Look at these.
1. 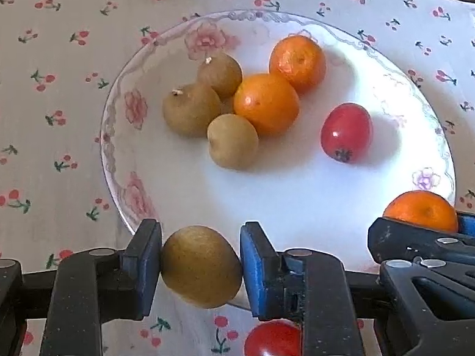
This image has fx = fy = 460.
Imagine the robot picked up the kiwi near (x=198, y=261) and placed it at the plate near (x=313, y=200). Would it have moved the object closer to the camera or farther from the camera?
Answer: farther
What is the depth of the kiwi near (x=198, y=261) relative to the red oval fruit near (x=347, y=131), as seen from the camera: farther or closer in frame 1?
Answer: closer
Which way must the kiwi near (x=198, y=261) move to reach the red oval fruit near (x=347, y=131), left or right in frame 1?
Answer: right
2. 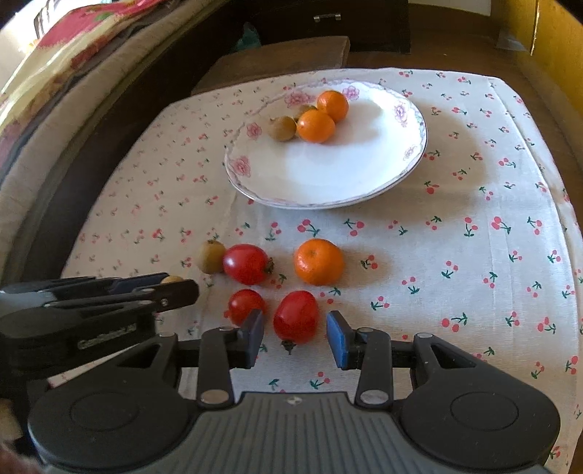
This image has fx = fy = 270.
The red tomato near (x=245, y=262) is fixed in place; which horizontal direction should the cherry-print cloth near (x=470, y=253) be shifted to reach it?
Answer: left
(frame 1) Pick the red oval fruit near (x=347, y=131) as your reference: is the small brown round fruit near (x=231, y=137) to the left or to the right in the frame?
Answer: left
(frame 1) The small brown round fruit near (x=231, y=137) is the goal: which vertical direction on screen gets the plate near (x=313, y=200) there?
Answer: up
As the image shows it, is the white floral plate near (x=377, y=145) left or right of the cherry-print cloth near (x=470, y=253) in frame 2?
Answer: left
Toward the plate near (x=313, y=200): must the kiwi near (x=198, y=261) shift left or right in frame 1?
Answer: right
